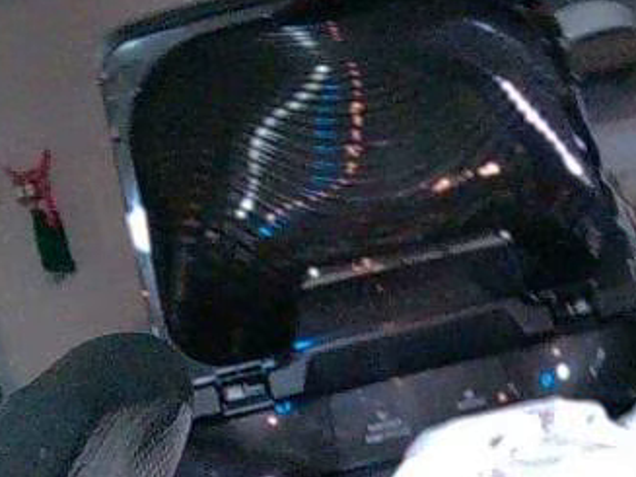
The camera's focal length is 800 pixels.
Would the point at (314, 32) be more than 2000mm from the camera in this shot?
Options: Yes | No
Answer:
No
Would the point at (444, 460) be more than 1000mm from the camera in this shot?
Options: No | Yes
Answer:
No
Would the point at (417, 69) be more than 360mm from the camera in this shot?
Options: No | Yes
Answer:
Yes
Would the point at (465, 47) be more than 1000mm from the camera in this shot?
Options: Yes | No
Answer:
No
